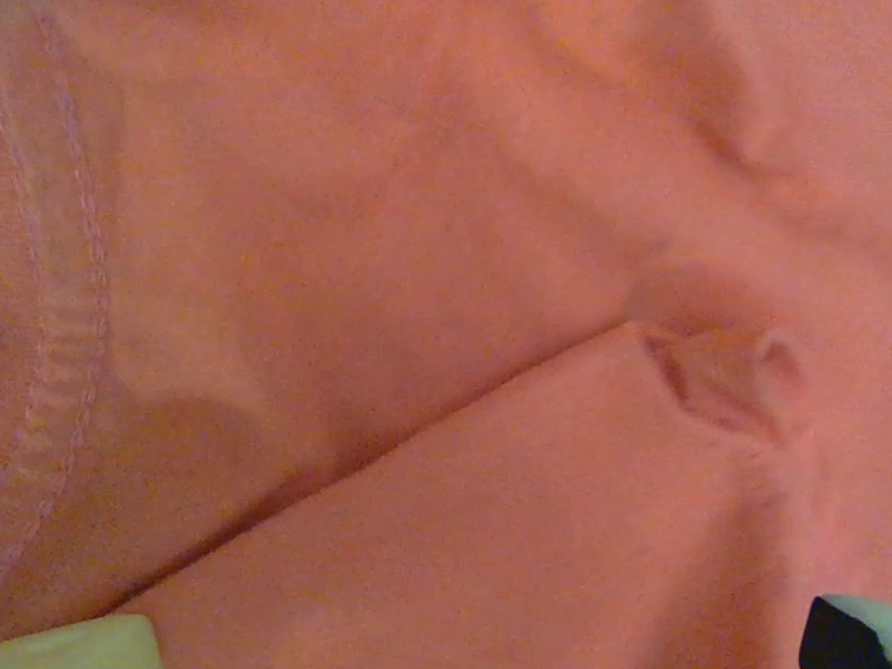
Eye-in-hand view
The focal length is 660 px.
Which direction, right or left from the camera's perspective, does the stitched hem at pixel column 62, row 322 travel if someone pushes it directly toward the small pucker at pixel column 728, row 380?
right
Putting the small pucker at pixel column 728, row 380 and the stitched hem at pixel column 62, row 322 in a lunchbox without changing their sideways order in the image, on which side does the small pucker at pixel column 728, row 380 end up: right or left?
right
